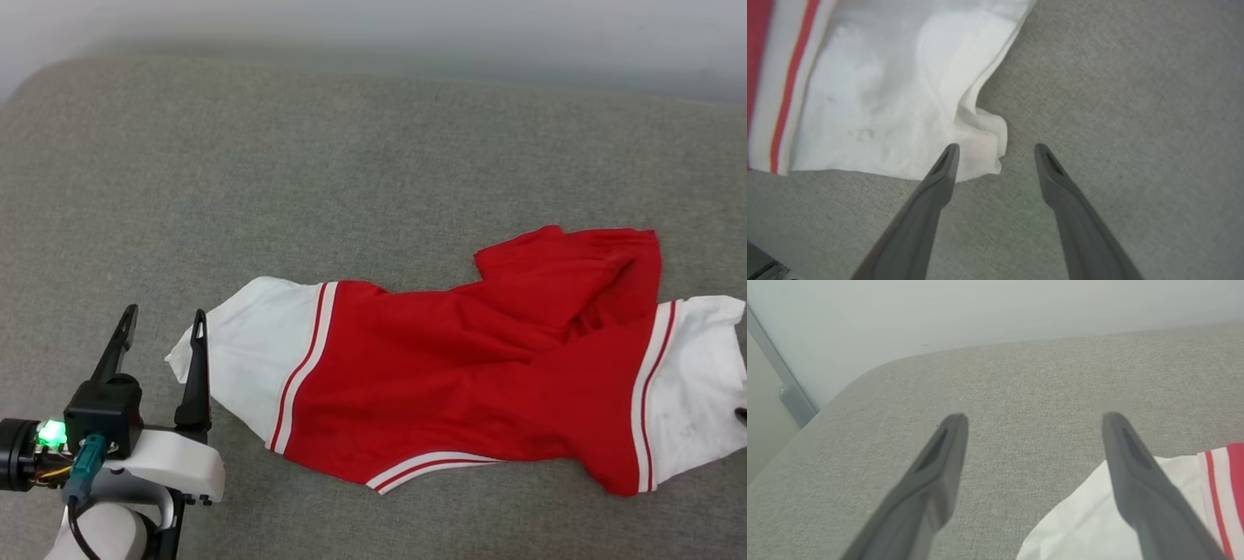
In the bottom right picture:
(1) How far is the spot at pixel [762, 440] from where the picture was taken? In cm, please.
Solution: Roughly 75.7 cm.
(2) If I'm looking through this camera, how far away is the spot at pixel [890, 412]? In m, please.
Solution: I'd estimate 0.377 m.
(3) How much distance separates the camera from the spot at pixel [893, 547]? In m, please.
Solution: Around 0.071 m.
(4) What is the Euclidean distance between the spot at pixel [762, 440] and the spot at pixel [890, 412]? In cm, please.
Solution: Just about 52.5 cm.
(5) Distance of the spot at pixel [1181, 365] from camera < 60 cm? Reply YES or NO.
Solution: YES
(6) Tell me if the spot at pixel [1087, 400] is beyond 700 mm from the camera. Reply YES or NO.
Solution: NO
